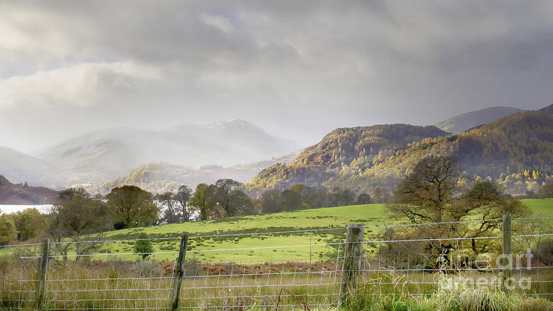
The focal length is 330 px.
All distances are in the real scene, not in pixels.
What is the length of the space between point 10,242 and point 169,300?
51567 mm

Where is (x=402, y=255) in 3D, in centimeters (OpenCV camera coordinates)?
(751, 601, 1989)

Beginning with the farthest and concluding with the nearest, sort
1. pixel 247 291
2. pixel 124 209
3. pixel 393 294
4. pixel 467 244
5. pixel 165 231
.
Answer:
pixel 124 209 → pixel 165 231 → pixel 467 244 → pixel 247 291 → pixel 393 294

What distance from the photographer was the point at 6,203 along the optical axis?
7938 cm

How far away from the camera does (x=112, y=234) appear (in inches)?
2314

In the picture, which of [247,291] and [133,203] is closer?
[247,291]

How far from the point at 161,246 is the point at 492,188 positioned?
36.6m

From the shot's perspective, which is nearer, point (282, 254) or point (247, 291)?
point (247, 291)

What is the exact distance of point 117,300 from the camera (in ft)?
22.4

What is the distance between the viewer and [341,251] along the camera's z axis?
28.0 metres

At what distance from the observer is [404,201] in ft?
92.5

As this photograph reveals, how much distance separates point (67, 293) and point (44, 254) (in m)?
1.00

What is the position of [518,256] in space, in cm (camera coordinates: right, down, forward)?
(618, 258, 848)

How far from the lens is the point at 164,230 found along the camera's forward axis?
60.2 meters

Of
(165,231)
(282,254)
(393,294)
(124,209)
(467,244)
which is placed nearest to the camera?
(393,294)

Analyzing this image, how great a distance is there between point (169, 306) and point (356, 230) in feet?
12.5

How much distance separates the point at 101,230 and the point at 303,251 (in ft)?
66.3

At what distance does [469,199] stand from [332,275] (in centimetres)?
1811

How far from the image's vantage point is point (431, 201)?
26.9 meters

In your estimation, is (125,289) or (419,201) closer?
(125,289)

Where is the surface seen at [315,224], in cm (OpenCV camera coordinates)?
(663, 1174, 5653)

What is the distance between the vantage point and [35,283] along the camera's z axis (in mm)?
8172

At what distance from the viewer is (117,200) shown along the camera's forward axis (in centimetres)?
7050
